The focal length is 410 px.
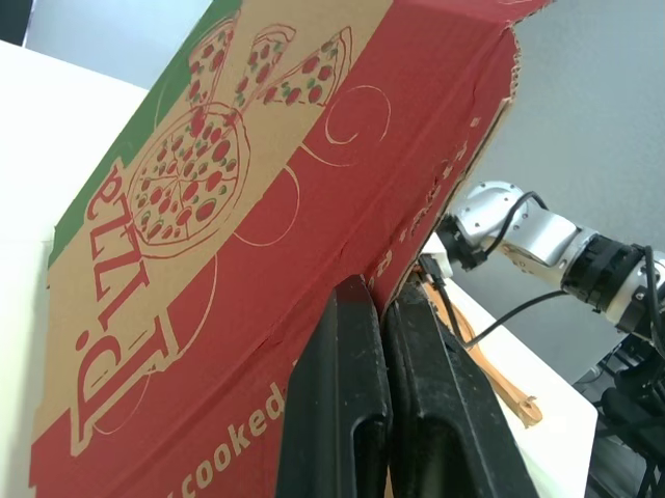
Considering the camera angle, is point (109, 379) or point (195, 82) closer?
point (109, 379)

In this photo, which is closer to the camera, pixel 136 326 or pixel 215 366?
pixel 215 366

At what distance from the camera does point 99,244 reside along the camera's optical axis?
0.703ft

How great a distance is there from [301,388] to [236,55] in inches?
6.64

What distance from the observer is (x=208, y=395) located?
118 millimetres

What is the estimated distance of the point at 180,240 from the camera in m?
0.164

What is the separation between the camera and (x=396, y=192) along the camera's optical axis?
0.102 m

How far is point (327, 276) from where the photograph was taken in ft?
0.355

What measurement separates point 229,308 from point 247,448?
42 millimetres

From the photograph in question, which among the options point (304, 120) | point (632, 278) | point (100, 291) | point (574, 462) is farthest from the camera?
point (574, 462)

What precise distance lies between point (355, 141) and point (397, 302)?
0.188ft

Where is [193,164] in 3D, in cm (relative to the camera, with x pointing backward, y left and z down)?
(-18.1, 6.2, -3.8)

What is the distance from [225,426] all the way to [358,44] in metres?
0.123

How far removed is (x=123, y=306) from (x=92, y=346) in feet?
0.079

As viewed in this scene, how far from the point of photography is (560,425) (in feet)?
1.649

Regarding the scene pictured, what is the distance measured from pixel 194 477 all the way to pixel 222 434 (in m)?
0.016

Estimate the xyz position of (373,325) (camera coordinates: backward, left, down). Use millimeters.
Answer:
(-73, -7, 13)

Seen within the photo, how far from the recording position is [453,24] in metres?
0.105

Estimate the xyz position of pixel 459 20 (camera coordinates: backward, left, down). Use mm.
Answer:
(-104, -32, -59)

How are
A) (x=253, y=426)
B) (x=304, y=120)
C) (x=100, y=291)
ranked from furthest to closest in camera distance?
(x=100, y=291)
(x=304, y=120)
(x=253, y=426)

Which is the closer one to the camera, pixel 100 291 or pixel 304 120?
pixel 304 120

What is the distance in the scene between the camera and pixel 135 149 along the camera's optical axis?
0.229 m

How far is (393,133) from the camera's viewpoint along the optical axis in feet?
0.363
